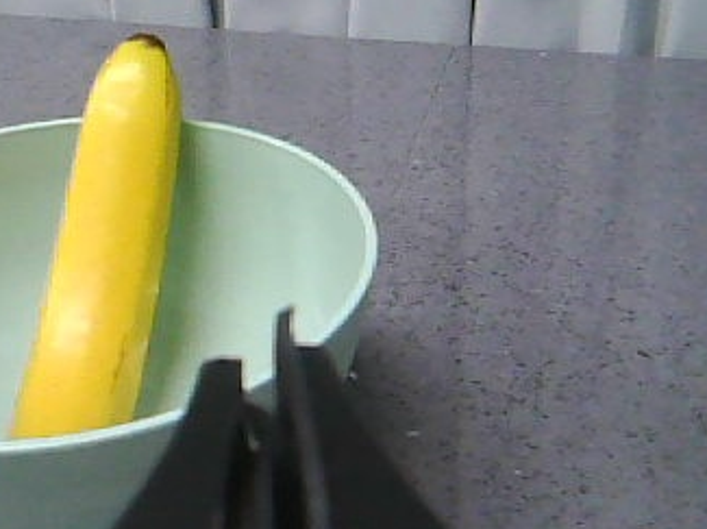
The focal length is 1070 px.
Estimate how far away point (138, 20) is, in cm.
85.1
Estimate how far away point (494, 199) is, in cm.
56.5
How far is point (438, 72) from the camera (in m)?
0.734
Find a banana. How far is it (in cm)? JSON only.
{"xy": [83, 375], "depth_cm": 35.7}
